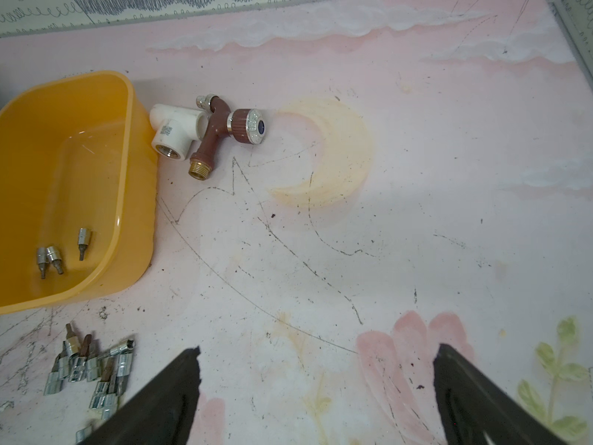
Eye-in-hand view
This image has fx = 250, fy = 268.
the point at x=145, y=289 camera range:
0.282 m
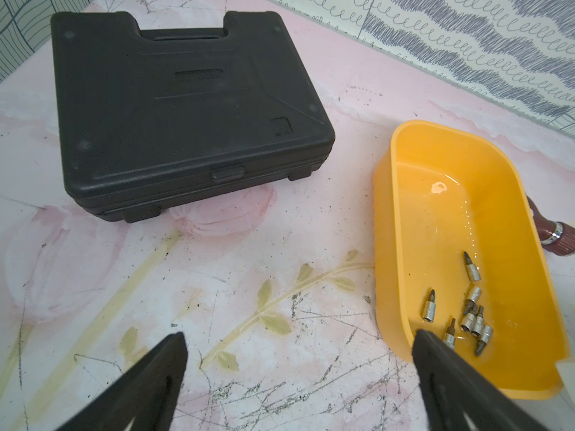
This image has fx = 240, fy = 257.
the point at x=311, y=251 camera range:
0.259 m
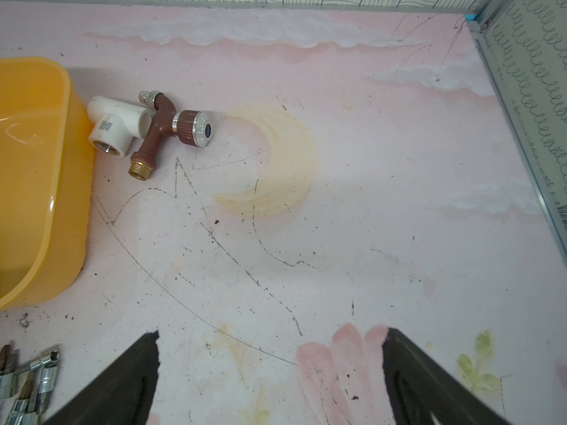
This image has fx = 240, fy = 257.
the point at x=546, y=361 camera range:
0.255 m
